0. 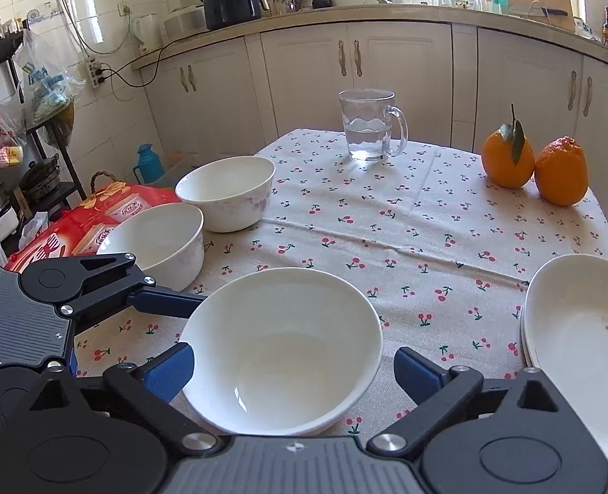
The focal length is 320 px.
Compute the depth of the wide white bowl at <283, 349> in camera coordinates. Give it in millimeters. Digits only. 172
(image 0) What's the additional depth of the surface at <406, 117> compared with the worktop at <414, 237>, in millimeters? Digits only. 779
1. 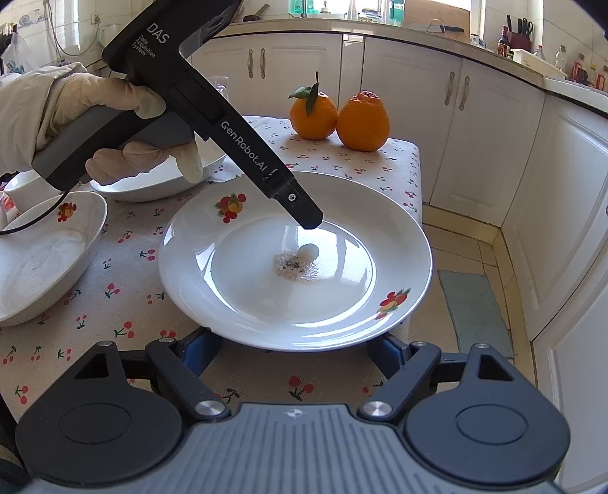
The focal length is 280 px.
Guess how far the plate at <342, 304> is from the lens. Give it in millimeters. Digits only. 157
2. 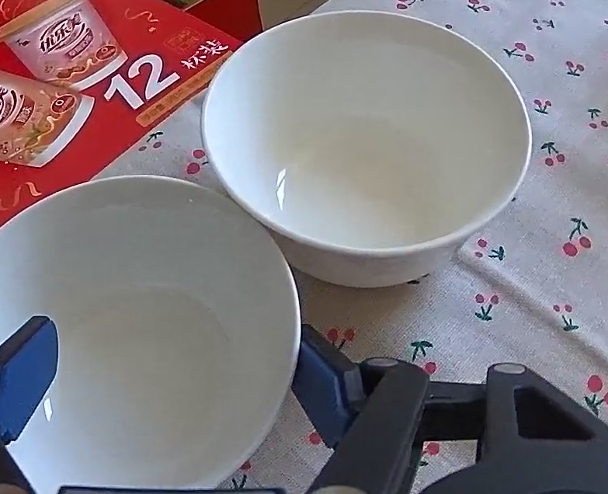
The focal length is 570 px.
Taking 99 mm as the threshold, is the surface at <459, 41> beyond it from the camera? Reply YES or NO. YES
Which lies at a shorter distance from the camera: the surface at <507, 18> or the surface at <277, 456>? surface at <277, 456>
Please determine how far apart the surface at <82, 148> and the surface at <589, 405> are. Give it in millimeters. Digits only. 272
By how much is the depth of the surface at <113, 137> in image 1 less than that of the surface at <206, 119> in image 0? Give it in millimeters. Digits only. 1386
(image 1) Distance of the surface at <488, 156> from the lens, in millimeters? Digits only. 894
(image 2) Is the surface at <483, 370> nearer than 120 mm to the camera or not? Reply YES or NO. NO
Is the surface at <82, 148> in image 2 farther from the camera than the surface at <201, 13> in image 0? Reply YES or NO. NO
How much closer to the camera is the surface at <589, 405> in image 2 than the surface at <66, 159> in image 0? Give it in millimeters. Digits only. 823
